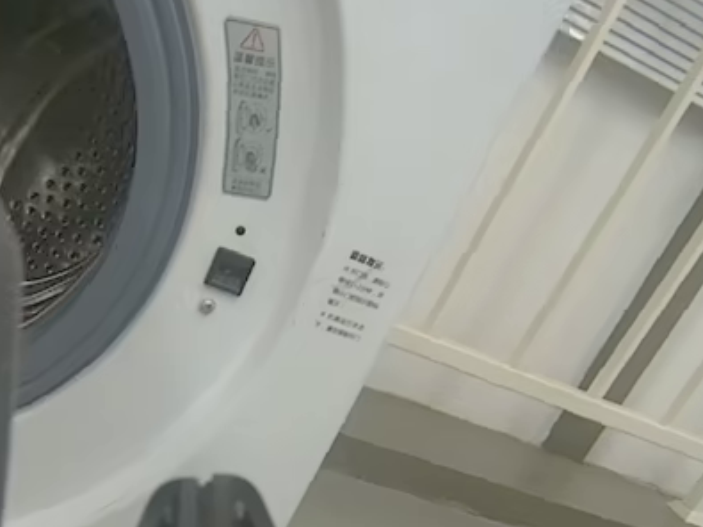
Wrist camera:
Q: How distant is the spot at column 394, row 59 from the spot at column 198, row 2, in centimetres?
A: 9.3 cm
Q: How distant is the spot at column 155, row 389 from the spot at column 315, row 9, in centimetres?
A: 20.8 cm
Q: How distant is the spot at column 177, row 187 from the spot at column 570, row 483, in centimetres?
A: 156.5 cm
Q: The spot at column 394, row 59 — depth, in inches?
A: 17.0 in
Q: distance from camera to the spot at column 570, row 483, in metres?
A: 1.822 m
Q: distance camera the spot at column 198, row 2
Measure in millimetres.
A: 415 mm
